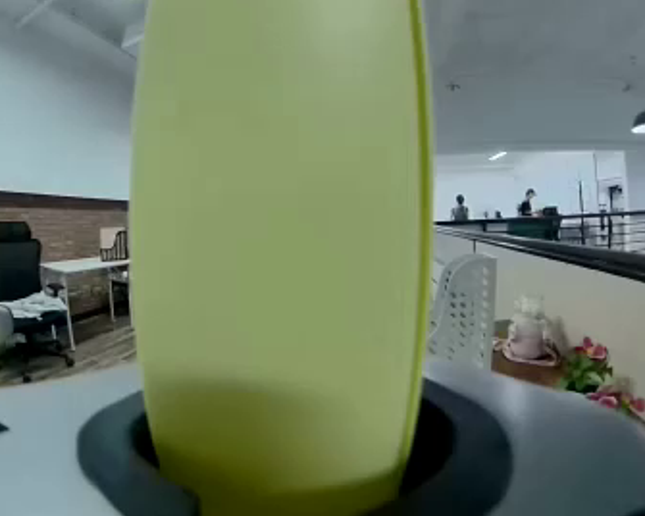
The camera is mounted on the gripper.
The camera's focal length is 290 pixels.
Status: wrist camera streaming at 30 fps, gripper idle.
Depth of the surface at (445,245) from the viewer?
Answer: 2.06 metres
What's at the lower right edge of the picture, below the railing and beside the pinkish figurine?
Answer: It's a bunch of pink flowers with green leaves.
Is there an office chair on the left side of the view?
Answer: Yes, there's a black office chair on the left.
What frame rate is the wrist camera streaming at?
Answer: The wrist camera is streaming at 30 fps.
what depth is the surface at (110,189) at
Answer: 2.97 metres
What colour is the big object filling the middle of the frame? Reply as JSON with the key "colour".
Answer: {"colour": "yellow-green"}
